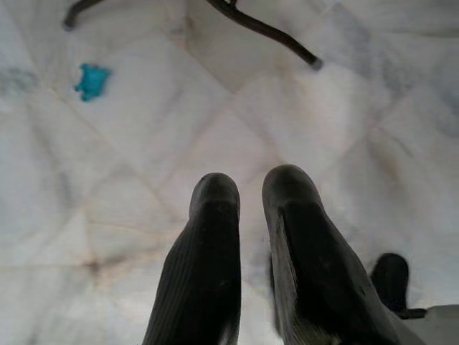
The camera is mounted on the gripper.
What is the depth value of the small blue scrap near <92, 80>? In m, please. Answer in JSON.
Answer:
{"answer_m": 0.755}
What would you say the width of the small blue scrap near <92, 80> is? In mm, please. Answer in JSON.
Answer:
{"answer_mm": 69}
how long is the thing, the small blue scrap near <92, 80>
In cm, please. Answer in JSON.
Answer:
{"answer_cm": 10.1}
